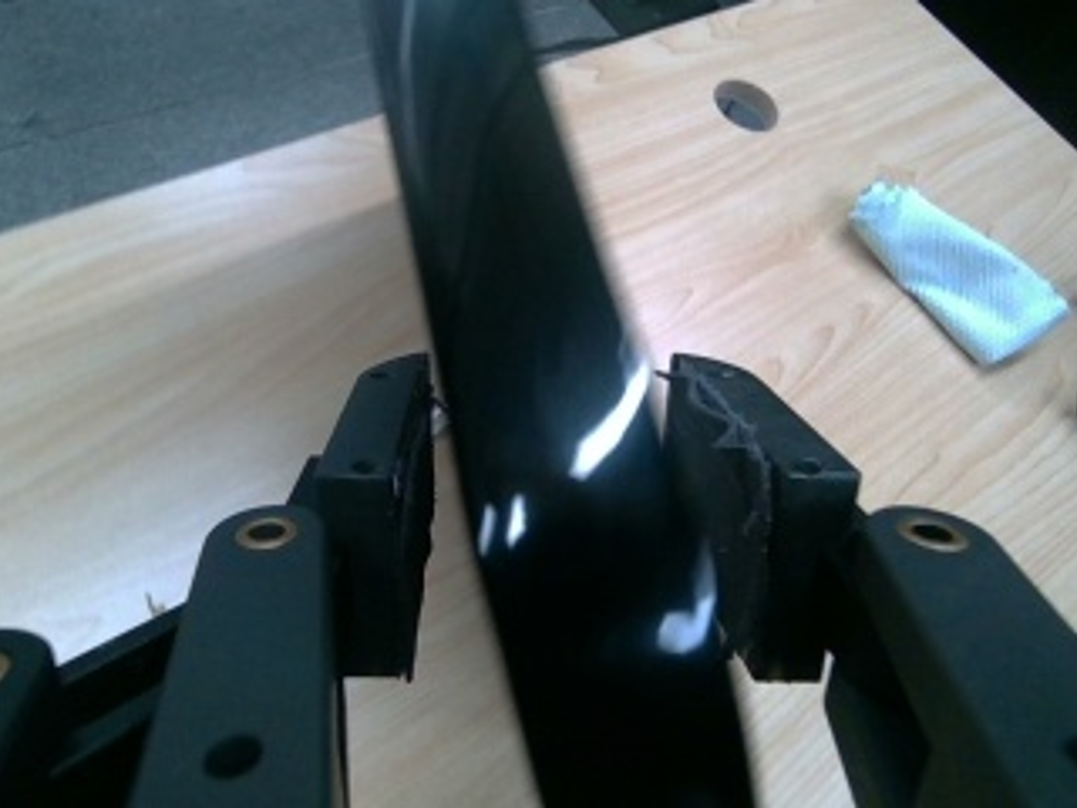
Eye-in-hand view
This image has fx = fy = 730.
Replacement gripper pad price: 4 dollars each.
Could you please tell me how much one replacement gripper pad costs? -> 4 dollars
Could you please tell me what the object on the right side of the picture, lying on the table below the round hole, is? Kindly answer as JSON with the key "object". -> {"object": "folded cloth"}
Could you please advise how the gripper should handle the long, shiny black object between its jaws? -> Grip gently to avoid scratching it.
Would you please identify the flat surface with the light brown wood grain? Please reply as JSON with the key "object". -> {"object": "table"}
